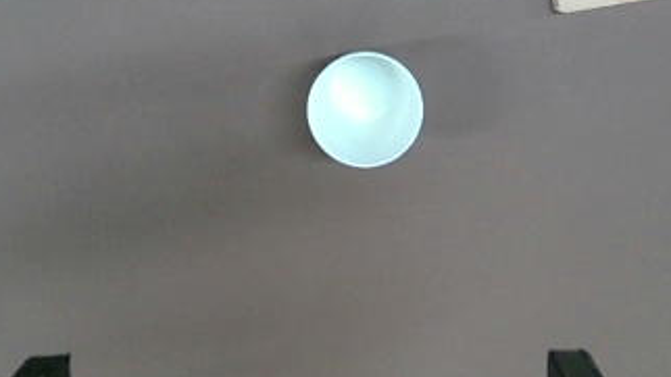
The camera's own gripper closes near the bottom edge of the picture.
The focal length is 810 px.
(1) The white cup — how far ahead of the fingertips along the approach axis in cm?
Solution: 42.6 cm.
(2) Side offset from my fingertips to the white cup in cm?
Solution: 1.7 cm to the right to line up with the white cup.
